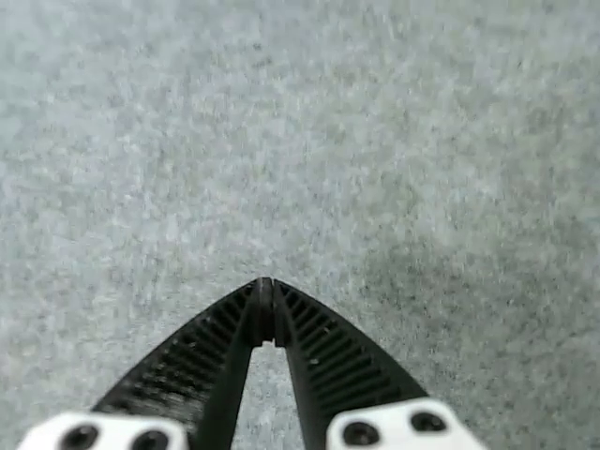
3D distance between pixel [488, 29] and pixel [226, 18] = 14cm.
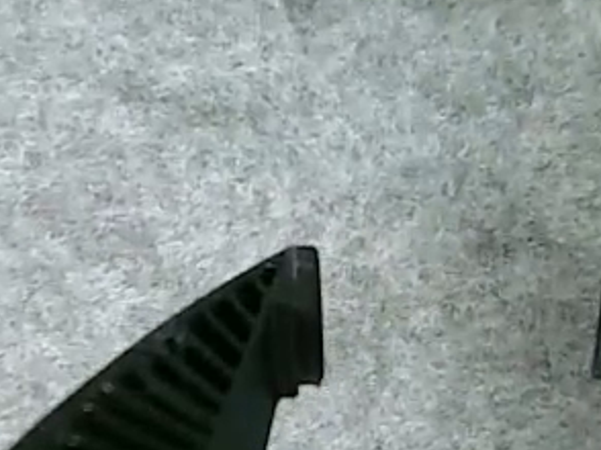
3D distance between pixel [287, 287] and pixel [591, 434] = 10cm.
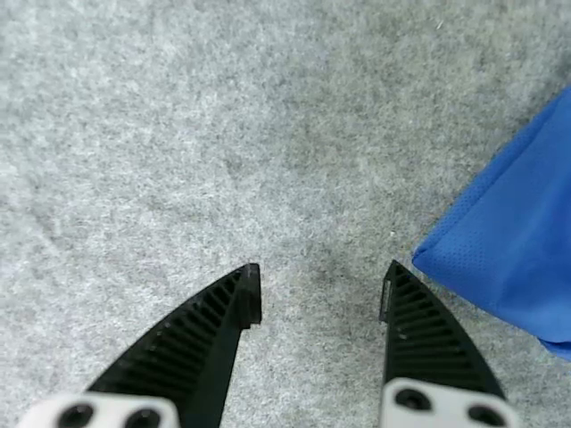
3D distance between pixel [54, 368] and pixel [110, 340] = 3cm.
